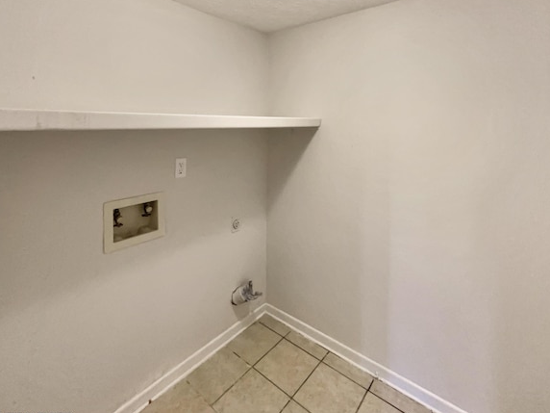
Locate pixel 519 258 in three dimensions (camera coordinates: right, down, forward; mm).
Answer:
(1027, 218, 1125)

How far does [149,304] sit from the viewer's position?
1.47 metres

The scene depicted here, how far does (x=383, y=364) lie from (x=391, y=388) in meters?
0.12

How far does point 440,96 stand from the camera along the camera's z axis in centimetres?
125

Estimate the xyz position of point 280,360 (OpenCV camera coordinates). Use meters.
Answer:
(0.04, 0.98, 1.75)

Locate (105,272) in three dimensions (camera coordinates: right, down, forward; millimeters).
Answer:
(-766, 301, 1275)

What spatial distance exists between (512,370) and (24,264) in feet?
6.68

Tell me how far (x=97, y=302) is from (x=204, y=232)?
62 centimetres

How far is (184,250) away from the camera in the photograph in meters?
1.59

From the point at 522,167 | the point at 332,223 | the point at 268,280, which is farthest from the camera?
the point at 268,280

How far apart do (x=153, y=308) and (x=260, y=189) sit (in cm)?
101

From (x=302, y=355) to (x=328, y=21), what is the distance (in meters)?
2.03

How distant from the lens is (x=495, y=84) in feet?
3.62

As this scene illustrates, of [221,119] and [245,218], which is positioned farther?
[245,218]

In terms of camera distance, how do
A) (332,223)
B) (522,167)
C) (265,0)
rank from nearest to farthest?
(522,167), (265,0), (332,223)

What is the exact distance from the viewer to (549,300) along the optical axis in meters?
1.08

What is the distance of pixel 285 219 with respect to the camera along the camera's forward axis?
199 centimetres

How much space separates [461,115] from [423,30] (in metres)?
0.43

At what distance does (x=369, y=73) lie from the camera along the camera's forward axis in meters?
1.44

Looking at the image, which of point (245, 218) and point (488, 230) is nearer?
point (488, 230)

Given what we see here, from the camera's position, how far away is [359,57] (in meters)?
1.46

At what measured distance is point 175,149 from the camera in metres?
1.47

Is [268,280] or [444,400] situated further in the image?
[268,280]
